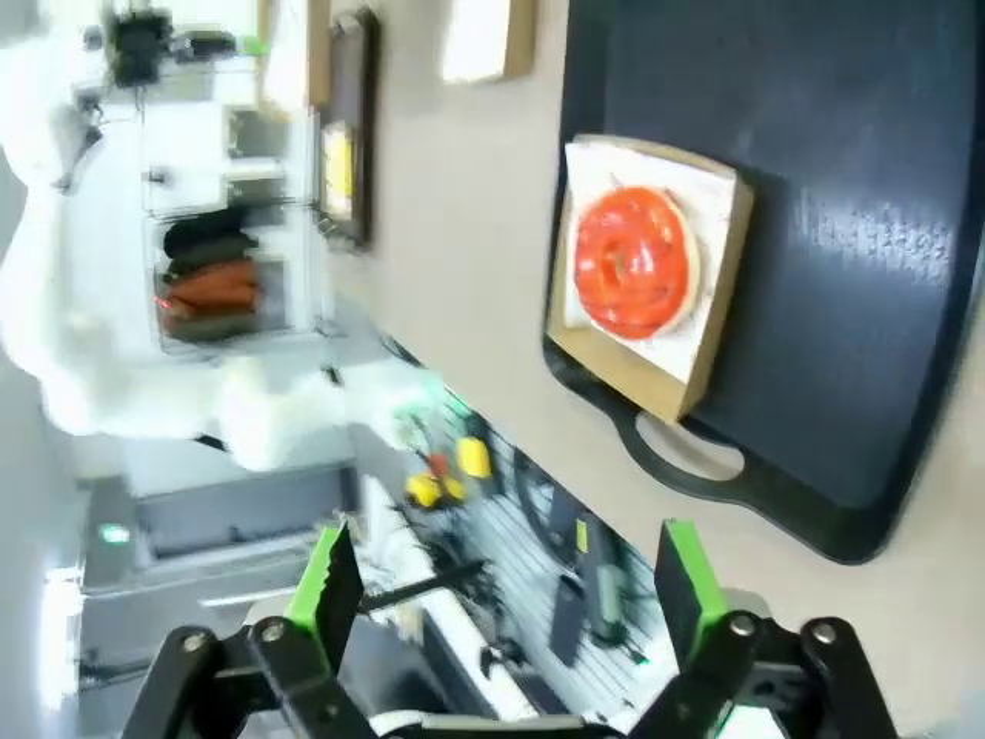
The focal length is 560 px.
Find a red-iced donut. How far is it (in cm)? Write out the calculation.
Pixel: (631, 262)
Edge pixels: (633, 187), (633, 341)
Size in pixels = 341 - 187 = 154 px
Physical size ≈ 9.3 cm
Depth = focal length * physical size / size in pixels = 560 * 9.3 / 154 = 33.8 cm
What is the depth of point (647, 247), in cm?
30.6
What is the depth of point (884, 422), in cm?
22.4
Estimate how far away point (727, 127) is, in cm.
27.4
